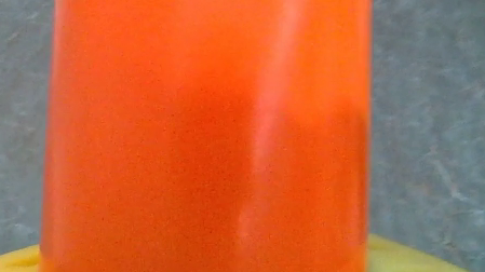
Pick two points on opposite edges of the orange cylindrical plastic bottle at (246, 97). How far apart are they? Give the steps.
Actual size ≈ 4.7 cm
Endpoints: (51, 94), (369, 100)
Apparent size = √((369 − 51)² + (100 − 94)²) = 318 px
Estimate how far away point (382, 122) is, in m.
0.384
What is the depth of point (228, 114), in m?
0.052
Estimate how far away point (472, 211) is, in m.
0.339
